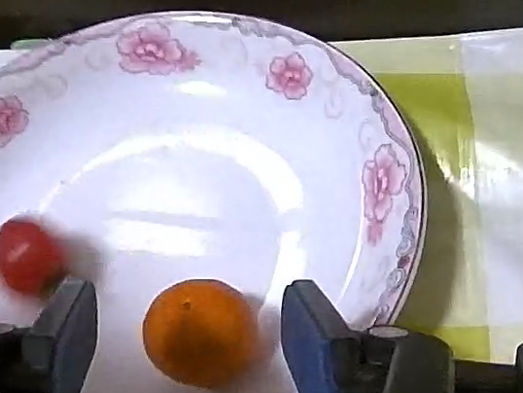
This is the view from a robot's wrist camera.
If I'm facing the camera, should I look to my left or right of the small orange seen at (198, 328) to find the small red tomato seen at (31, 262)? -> right
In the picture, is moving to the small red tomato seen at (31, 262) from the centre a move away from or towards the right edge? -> away from
